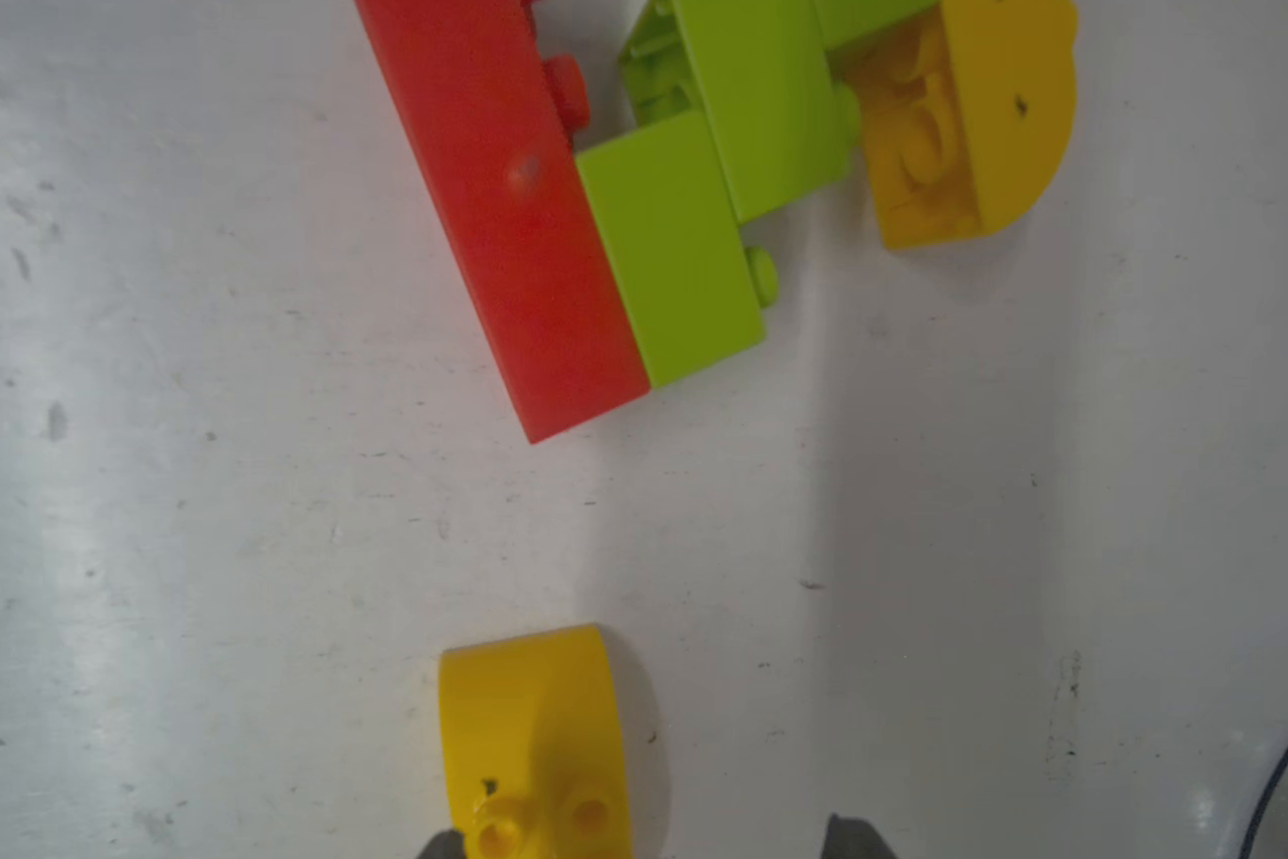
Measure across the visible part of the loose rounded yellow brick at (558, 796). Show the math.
Physical span ~ 3.3 cm
Edges: (450, 814), (627, 785)
Span in pixels = sqrt((627 - 450)**2 + (814 - 785)**2) = 179 px
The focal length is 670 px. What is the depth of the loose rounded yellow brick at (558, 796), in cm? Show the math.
Distance from the camera = focal length * physical span / span in pixels = 670 * 3.3 / 179 = 12.4 cm
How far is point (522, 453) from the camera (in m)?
0.132
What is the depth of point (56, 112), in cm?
10.5
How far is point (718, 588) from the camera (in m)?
0.147
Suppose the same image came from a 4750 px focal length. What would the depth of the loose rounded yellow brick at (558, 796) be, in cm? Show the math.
Distance from the camera = focal length * physical span / span in pixels = 4750 * 3.3 / 179 = 87.6 cm
